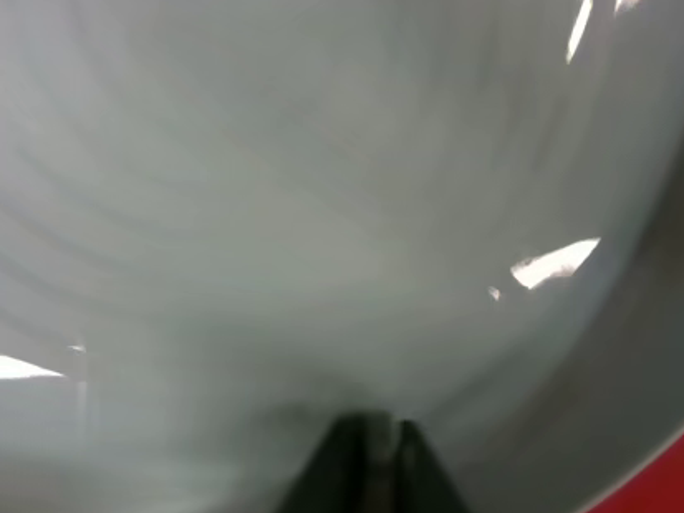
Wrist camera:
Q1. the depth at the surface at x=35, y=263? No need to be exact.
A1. about 8cm

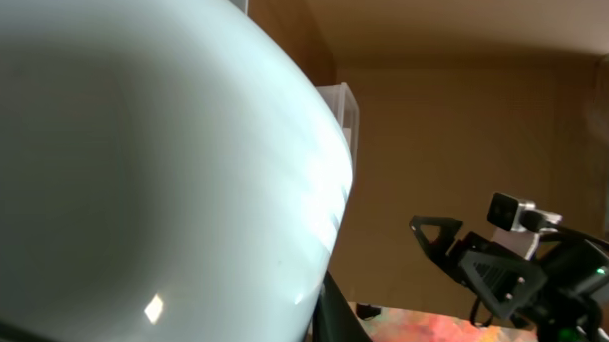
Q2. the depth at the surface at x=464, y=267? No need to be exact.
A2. about 33cm

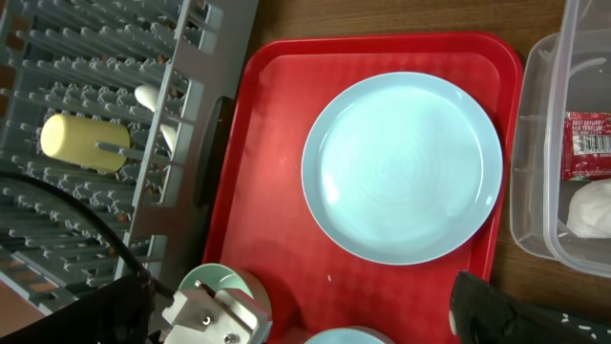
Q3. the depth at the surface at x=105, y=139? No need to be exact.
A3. about 42cm

